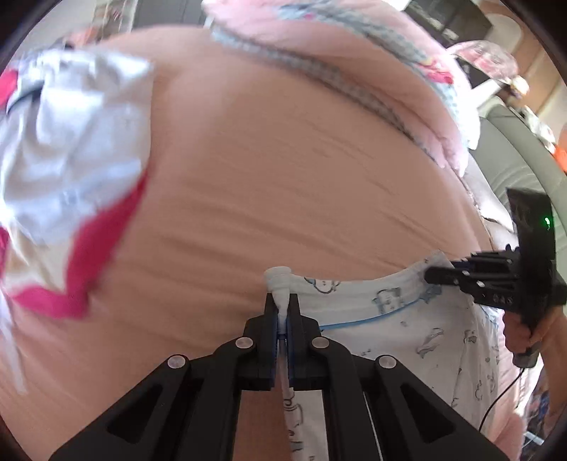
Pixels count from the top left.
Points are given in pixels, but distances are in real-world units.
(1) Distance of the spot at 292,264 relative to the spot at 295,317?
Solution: about 82 mm
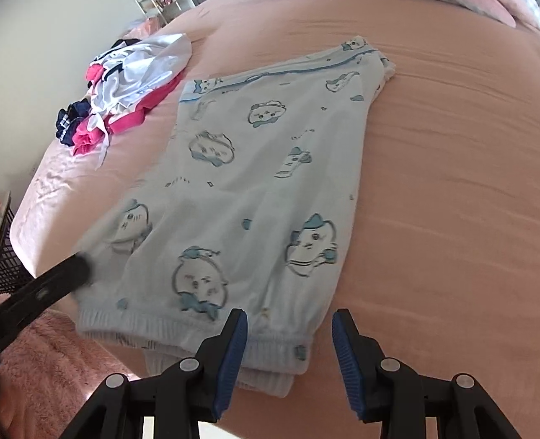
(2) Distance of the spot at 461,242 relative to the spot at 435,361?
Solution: about 80 mm
